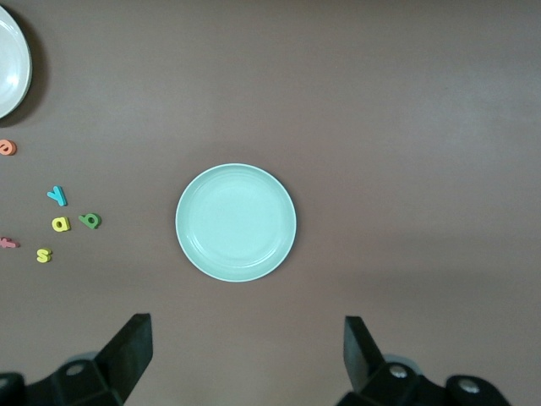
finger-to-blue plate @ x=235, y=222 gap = 0.398 metres
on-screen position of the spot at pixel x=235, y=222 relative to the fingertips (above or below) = above
